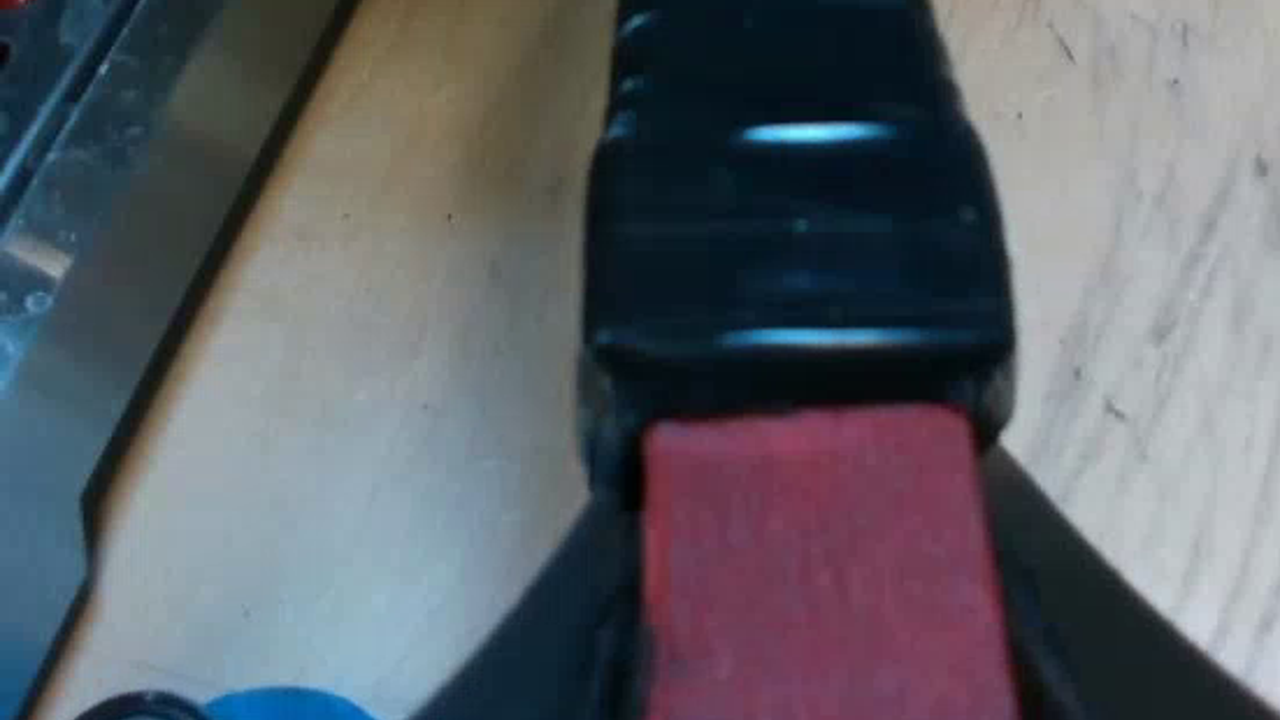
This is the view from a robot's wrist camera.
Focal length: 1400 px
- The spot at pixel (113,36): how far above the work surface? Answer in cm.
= 5.3
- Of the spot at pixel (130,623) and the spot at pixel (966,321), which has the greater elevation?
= spot at pixel (966,321)
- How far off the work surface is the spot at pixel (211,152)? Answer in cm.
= 3.5
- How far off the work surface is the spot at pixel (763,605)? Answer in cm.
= 16.9
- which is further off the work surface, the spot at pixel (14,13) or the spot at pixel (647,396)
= spot at pixel (647,396)
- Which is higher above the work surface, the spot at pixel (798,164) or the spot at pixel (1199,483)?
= spot at pixel (798,164)
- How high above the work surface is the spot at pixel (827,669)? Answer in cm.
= 16.9
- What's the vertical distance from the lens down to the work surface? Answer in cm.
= 25.1
